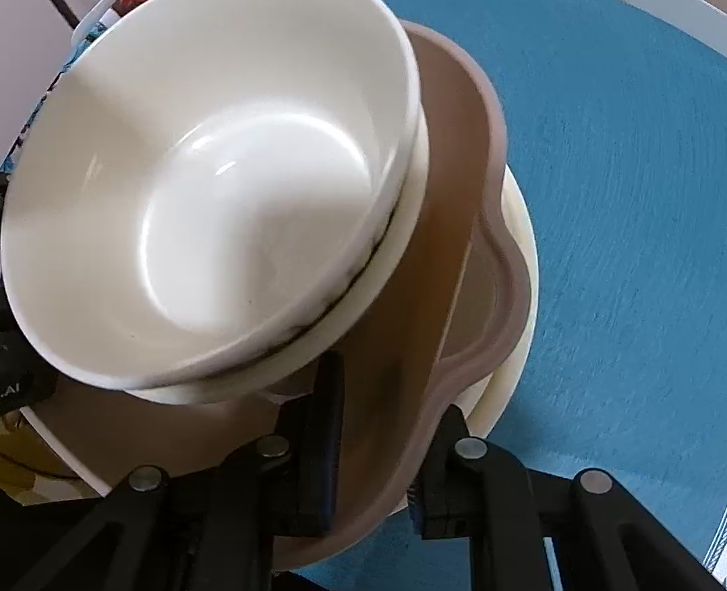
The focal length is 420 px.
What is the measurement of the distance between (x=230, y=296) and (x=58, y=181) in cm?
7.1

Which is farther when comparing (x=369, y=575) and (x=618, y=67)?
(x=618, y=67)

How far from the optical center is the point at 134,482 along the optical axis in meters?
0.066

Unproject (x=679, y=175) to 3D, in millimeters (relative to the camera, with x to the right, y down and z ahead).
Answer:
(177, -63, 177)

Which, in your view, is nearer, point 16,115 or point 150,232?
point 150,232

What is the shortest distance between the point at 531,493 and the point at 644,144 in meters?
0.211

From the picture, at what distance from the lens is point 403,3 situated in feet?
0.762

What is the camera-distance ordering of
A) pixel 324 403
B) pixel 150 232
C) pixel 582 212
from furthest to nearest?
1. pixel 582 212
2. pixel 150 232
3. pixel 324 403

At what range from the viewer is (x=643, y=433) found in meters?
0.151

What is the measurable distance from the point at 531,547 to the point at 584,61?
261mm

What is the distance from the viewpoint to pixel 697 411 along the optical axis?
0.483 ft

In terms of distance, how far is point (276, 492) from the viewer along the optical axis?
7.2cm

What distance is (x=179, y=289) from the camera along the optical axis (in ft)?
0.418

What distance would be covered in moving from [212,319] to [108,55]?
0.097 meters

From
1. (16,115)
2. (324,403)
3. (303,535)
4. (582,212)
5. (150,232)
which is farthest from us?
(16,115)

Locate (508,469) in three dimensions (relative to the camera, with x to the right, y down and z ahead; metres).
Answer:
(0.027, 0.033, 0.071)

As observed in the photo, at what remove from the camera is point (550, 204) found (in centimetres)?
18.4

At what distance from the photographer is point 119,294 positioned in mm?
118

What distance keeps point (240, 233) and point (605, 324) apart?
15.8cm

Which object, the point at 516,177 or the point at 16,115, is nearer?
the point at 516,177

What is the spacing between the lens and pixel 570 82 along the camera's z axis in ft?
0.655

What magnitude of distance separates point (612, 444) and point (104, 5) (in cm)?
43.7

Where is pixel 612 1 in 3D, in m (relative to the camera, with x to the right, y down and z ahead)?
(0.190, -0.215, 0.212)
